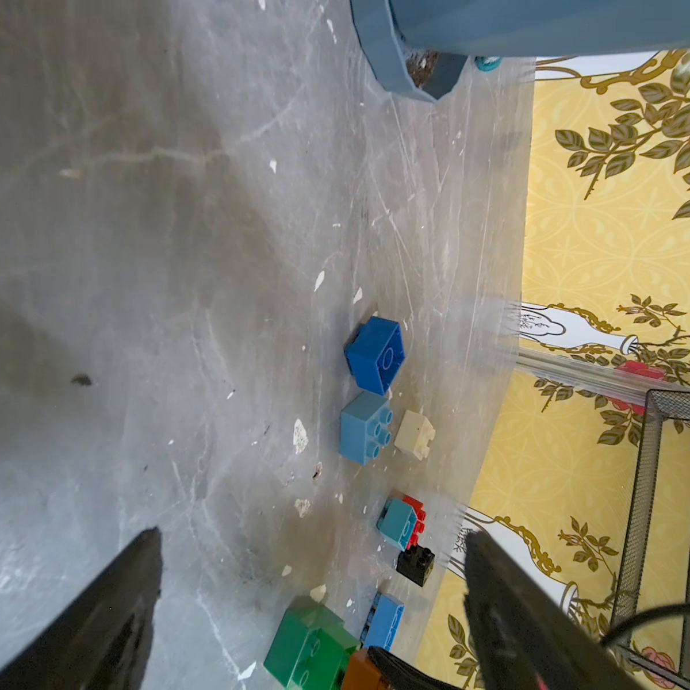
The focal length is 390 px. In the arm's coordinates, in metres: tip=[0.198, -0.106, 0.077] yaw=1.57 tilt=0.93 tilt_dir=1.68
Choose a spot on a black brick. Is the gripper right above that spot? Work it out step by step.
Black brick: at (415, 564)
Where the gripper would land: (147, 442)
Gap right in the picture ≈ 0.257 m
Gap up in the picture ≈ -0.291 m
Picture right, in the arm's axes = (cos(yaw), sin(yaw)) = (cos(1.57), sin(1.57)) = (0.001, 1.000)
Picture up, in the arm's axes = (-sin(yaw), cos(yaw)) = (-1.000, 0.001)
Move = gap right × picture right + gap up × picture up = 0.257 × (0.001, 1.000) + (-0.291) × (-1.000, 0.001) = (0.291, 0.257) m
New position = tip + move = (0.198, -0.106) + (0.291, 0.257) = (0.489, 0.151) m
Length of the move = √(0.291² + 0.257²) = 0.388 m
Lined up (within 0.02 m)? 0.388 ≥ 0.02, so no
